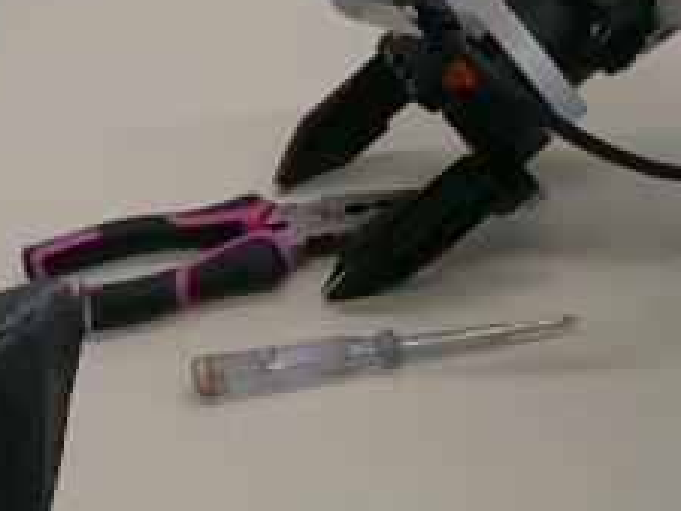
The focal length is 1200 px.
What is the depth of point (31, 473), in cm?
8.6
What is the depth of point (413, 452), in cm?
37.5
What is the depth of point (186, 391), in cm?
40.6
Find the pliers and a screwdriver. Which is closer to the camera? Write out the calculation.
Pliers: at (261, 237), depth ≈ 44.3 cm
Screwdriver: at (304, 364), depth ≈ 39.9 cm
Comparison: 39.9 < 44.3
Closer: screwdriver
